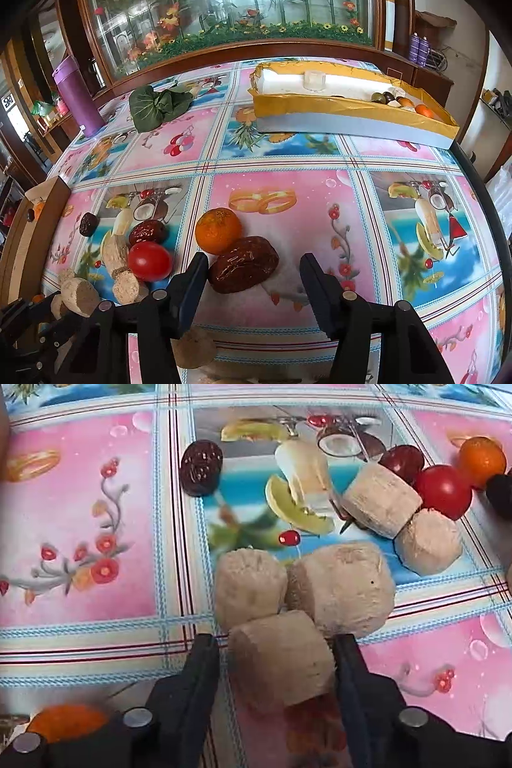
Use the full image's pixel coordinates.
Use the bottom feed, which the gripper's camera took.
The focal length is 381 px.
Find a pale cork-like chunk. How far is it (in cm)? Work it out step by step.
Location: (281, 662)
Edge pixels: (267, 617), (297, 704)
Apparent span = √((297 - 267)² + (704 - 617)²) = 92 px
Physical span ≈ 2.7 cm
Depth = focal length × physical span / apparent span = 381 × 2.7 / 92 = 11.2 cm
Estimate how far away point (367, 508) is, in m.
0.158
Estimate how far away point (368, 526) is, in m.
0.164
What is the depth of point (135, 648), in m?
0.125
